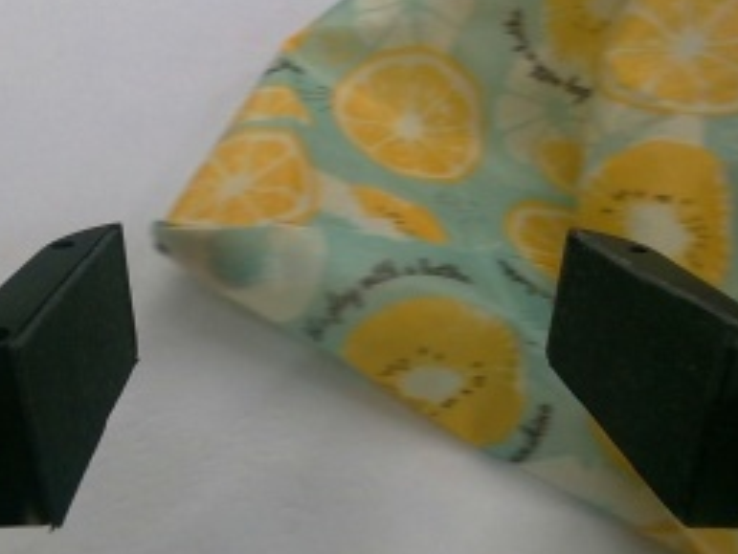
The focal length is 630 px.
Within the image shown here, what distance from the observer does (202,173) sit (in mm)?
182

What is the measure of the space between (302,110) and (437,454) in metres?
0.110

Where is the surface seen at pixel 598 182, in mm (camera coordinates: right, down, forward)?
(61, -25, 174)

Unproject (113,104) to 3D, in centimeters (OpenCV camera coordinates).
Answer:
(-9.6, -6.5, 22.6)

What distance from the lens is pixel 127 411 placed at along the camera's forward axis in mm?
162

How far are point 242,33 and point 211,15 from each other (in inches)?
0.72

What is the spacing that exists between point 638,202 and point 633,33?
5.2cm

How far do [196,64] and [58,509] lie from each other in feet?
0.687

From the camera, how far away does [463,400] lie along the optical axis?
16.3 centimetres

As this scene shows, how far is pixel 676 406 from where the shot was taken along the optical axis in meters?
0.084

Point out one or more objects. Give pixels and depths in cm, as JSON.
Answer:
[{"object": "cloth", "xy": [437, 225], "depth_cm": 18.1}]

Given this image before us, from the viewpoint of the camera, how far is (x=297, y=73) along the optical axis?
20.9cm

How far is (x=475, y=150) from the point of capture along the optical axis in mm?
219

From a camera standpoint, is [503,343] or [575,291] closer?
[575,291]

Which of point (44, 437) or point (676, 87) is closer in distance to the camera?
point (44, 437)

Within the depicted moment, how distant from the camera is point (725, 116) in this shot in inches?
6.74

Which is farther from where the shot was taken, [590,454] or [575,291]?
[590,454]

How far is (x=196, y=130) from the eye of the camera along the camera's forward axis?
0.225m
